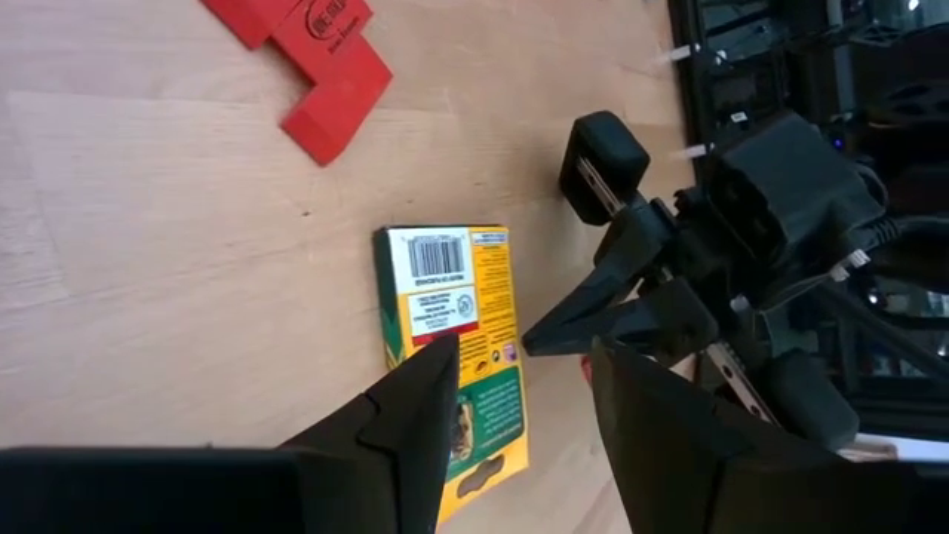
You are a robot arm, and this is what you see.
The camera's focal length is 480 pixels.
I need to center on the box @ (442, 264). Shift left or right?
Left
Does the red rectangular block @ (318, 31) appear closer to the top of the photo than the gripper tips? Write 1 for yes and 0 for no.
1
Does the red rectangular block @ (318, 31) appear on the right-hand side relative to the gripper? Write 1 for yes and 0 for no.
0
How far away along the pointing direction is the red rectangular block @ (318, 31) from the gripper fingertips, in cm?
8.1 cm
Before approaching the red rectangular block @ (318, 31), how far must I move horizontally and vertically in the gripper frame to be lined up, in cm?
6.5 cm to the left, 7.6 cm up
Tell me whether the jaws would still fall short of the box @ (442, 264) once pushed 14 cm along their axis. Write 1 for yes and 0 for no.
0
